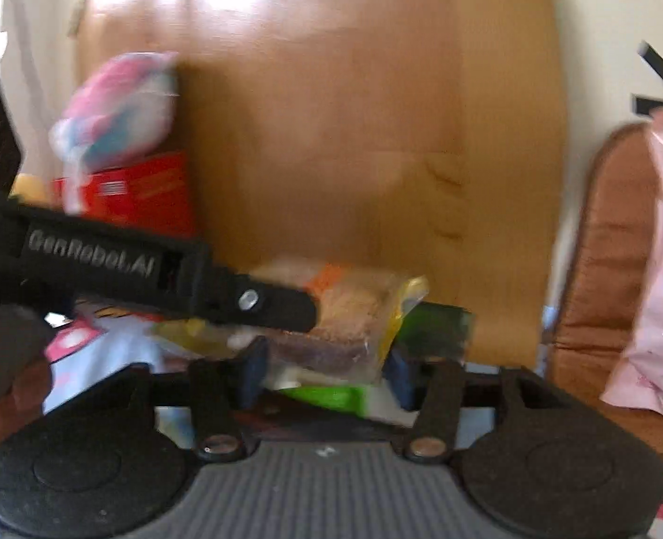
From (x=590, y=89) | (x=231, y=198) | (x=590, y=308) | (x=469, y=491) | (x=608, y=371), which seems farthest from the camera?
(x=231, y=198)

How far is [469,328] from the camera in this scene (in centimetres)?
21.4

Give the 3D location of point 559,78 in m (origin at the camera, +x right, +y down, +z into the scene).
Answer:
(0.178, -0.145, 0.197)

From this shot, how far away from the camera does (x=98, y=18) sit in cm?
37.6

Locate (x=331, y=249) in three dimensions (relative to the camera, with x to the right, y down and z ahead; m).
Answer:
(0.000, -0.021, 0.375)

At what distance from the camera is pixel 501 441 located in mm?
54

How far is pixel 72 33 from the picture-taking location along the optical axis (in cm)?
41.5

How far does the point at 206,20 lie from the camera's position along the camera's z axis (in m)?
0.31

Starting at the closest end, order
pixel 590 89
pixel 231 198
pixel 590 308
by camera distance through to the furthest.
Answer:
pixel 590 89 → pixel 590 308 → pixel 231 198

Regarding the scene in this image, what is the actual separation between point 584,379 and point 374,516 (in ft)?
0.99

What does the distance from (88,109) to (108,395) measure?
35.1 centimetres

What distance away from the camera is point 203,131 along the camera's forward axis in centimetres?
38.2

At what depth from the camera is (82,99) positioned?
0.906 ft

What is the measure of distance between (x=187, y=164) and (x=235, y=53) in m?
0.16

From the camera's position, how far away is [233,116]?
0.35 metres

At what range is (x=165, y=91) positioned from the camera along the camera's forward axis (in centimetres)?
33.1

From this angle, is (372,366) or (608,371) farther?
(608,371)

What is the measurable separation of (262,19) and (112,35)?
1.024 feet

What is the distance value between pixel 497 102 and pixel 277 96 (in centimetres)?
21.1

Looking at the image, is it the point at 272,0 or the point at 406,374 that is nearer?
the point at 406,374

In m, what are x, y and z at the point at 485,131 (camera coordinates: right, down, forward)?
(0.125, -0.111, 0.247)

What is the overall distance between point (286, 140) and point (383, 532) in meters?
0.35

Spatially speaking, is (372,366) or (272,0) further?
(272,0)
